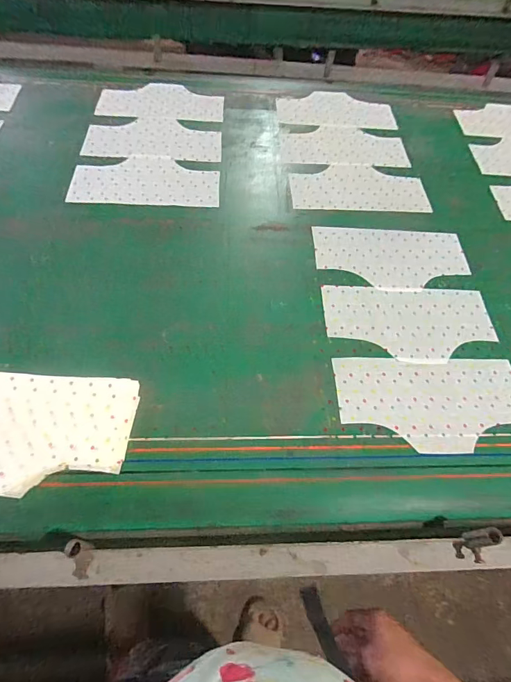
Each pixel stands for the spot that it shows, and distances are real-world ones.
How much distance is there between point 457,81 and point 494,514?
1.326 m

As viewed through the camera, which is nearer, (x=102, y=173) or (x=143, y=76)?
(x=102, y=173)

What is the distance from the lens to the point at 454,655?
1.269m

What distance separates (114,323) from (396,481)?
1.776 ft

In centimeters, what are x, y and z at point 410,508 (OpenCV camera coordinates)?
(23.9, 25.8, 61.4)

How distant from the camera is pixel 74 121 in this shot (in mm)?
1019

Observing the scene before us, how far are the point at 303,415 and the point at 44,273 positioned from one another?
556mm

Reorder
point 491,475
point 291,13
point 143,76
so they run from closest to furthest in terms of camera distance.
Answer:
point 491,475 → point 143,76 → point 291,13

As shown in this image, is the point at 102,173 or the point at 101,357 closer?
the point at 101,357

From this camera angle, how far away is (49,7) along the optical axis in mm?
1510

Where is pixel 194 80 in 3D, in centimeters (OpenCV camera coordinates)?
(-18.1, -76.8, 117.6)

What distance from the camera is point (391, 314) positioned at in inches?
30.03

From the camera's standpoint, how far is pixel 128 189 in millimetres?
896

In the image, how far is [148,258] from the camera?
0.807m

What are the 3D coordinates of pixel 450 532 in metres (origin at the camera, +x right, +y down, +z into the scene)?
(0.293, 0.288, 0.600)

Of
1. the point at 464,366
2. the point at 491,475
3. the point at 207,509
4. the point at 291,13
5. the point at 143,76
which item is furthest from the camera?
the point at 291,13

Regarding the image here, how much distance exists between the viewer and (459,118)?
1.180 metres

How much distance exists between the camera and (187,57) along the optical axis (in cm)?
121.1

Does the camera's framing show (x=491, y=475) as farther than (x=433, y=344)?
No

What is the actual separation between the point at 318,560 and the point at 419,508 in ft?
0.598

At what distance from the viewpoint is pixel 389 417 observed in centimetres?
65.7

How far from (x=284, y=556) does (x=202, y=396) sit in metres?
0.262

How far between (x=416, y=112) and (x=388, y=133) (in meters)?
0.143
